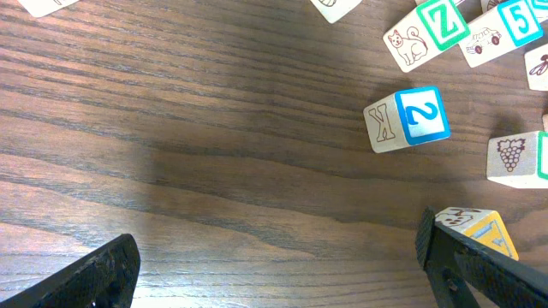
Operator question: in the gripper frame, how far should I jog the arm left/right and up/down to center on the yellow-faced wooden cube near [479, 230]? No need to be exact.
4 inches to the right, then 1 inch down

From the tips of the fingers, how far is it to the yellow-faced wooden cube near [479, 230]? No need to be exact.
roughly 5 inches

